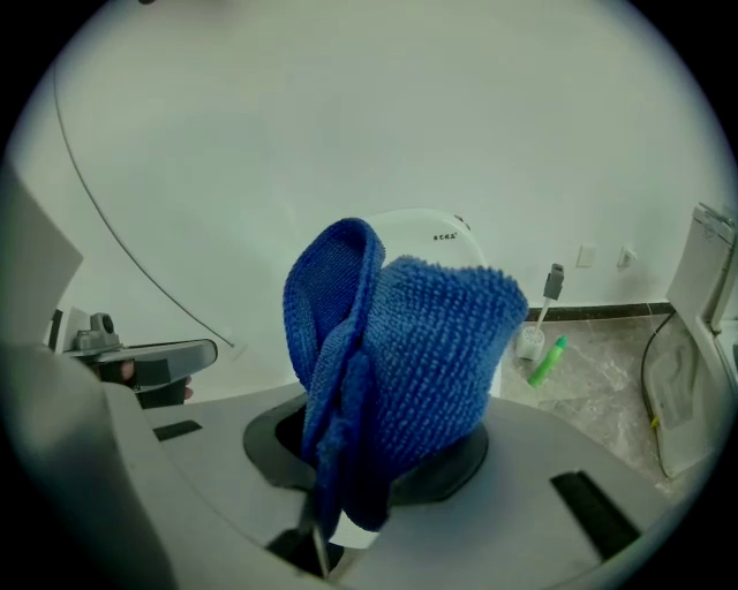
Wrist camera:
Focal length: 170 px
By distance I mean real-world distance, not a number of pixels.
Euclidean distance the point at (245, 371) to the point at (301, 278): 29 inches
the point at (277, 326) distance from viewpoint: 28 inches
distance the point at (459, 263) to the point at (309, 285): 13 inches
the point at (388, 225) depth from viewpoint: 15 inches
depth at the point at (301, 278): 3 inches
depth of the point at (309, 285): 4 inches
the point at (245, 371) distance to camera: 22 inches
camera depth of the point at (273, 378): 27 inches
